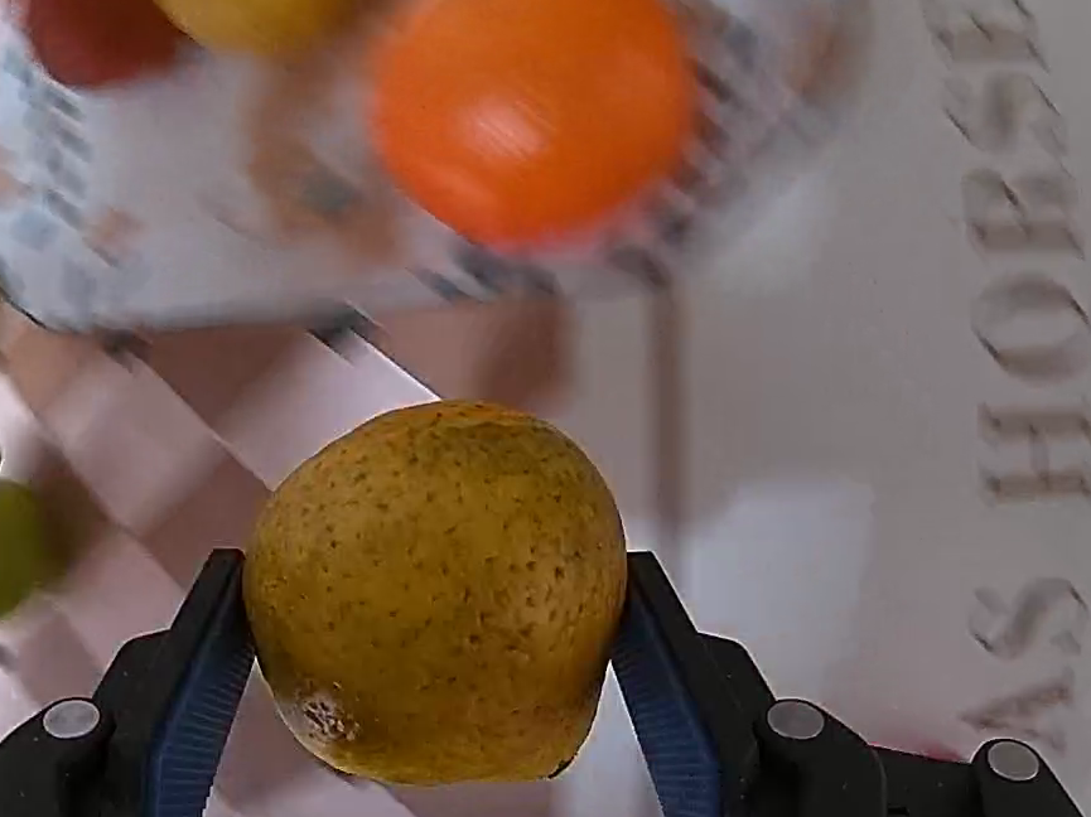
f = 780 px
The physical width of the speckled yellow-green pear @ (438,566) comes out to 2.0 in.
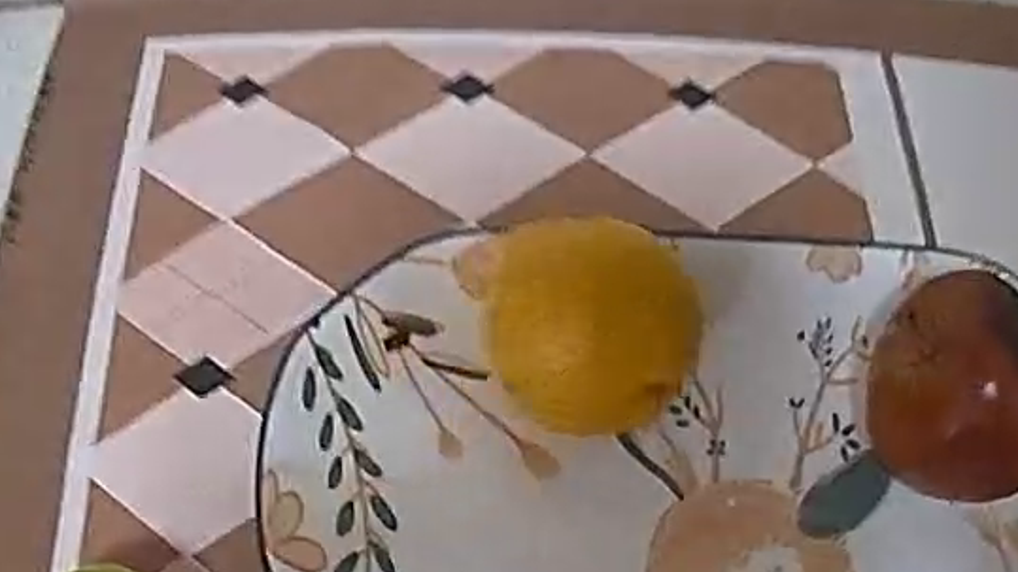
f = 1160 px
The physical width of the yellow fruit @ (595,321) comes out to 2.4 in.
